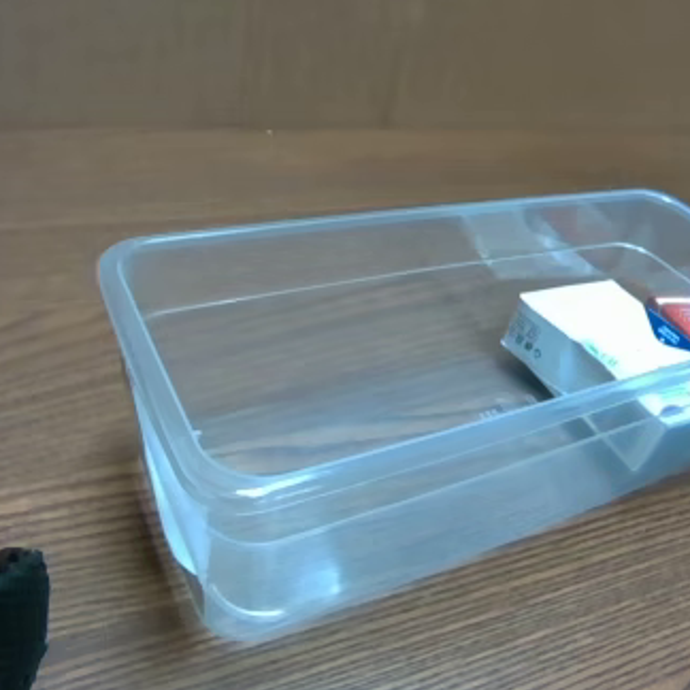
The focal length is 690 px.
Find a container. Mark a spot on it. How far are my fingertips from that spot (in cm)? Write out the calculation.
Where the fingertips would meet: at (369, 590), depth ≈ 9.5 cm
Container: at (284, 488), depth ≈ 18.8 cm
Forward = object depth - fingertip depth = 18.8 - 9.5 = 9.3 cm
Right of the fingertips ≈ -2.4 cm
Down from the fingertips ≈ 0.5 cm
Total distance = √(forward² + right² + down²) = √(9.3² + (-2.4)² + 0.5²) = 9.6 cm
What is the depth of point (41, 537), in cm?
26.7
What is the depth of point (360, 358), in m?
0.362
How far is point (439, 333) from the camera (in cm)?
37.5
